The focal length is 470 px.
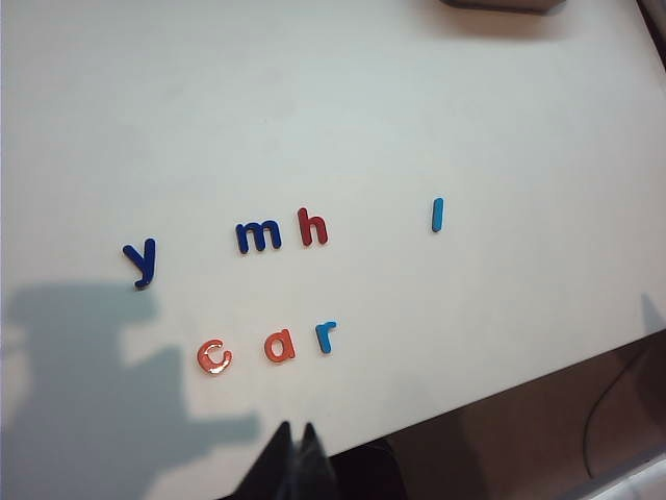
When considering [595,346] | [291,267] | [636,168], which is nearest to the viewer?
[291,267]

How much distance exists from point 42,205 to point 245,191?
0.145 metres

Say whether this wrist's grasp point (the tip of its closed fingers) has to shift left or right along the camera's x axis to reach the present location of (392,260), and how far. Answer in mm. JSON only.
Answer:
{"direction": "right", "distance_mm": 54}

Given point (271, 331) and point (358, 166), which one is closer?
point (271, 331)

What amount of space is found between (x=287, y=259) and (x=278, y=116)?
128mm

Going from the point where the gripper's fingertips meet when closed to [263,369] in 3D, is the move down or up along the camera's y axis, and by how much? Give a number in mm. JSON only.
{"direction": "down", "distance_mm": 53}

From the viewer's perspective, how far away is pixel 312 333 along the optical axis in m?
0.379

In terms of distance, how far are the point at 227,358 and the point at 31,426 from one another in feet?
0.430

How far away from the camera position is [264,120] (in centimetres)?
40.7

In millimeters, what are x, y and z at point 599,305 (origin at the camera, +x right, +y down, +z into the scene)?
(253, 53, 466)

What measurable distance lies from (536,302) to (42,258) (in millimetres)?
412

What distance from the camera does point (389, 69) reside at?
456 millimetres

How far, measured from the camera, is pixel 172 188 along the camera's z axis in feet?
1.219

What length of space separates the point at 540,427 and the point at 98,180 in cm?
95.7

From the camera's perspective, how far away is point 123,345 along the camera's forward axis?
0.339 metres

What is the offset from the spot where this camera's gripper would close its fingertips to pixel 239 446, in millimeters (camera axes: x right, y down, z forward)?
(-65, 104, 252)

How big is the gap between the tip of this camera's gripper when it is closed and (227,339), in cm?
27.7

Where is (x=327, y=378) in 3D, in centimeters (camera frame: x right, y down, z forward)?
(-1.2, 10.1, 37.5)

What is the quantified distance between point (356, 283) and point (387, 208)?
0.075m

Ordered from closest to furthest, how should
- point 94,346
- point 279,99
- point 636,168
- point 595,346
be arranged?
point 94,346 < point 279,99 < point 595,346 < point 636,168

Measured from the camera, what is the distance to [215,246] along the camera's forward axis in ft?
1.220

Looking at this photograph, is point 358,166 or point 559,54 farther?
point 559,54

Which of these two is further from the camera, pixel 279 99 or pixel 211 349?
pixel 279 99

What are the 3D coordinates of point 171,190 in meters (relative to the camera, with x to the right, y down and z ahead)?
(-0.134, -0.048, 0.371)

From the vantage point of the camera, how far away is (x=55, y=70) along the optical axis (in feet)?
1.198

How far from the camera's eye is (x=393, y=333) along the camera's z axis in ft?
1.307

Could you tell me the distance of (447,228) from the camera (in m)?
0.436
